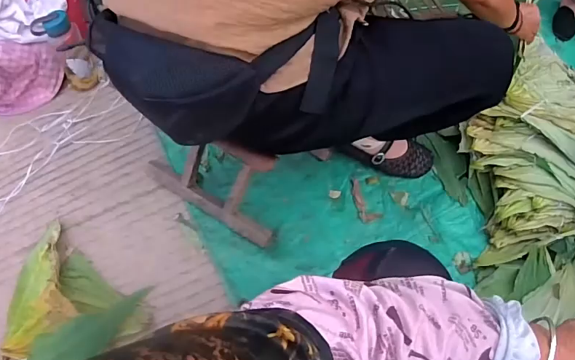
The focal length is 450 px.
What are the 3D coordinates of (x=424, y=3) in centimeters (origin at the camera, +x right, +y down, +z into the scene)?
(28.4, -35.1, 82.1)

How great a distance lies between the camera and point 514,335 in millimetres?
340

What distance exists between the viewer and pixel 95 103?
3.386 feet

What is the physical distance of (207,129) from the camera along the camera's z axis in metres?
0.56

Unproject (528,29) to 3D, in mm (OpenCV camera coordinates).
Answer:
(533, -324, 827)

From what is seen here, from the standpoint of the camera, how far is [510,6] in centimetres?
67.5

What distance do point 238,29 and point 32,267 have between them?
696 mm

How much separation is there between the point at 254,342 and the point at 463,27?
1.780 ft

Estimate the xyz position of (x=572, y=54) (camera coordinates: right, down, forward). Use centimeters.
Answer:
(99.6, -43.2, 126.5)

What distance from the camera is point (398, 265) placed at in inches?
16.36

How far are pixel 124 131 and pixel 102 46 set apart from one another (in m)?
0.52

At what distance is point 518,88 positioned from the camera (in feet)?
2.92

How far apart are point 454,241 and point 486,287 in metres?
0.12

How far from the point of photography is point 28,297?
778 millimetres

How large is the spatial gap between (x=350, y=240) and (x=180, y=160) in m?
0.40

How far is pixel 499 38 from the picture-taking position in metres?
0.59

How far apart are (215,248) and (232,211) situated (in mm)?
82

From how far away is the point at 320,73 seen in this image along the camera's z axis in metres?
0.50
